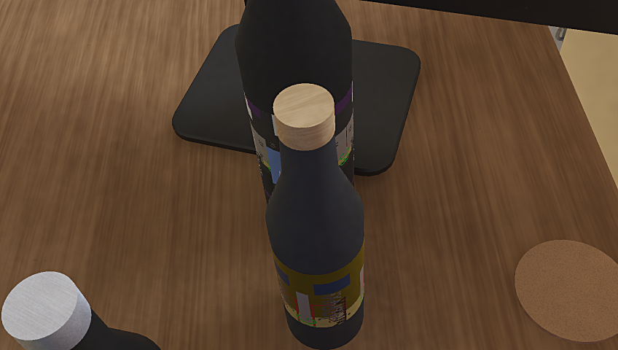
- Would you say the bottle at pixel 315,224 lies more than 7 inches from where the camera is?
- yes
- Work out whether the spot at pixel 436,326 or the spot at pixel 71,157 is the more distant one. Tell me briefly.
- Farther: the spot at pixel 71,157
- How far is the coaster at pixel 569,291 beyond the spot at pixel 299,246 as seen from the camera? Tell me briefly.
- By about 4.8 inches.
- Can you tell me which is farther away, the spot at pixel 356,16 or the spot at pixel 251,160? Tell me briefly.
- Looks like the spot at pixel 356,16.
- how far between the coaster at pixel 569,291 and the bottle at pixel 315,224
Tell me briefly.
- Estimated: 9.6 inches.
- I'd like to know the distance between the spot at pixel 71,157 and the spot at pixel 251,160. Answer in a sentence.
- They're about 6.9 inches apart.
- Distance of the spot at pixel 283,321 from the lens? Tell me briefly.
- 19.4 inches or so.
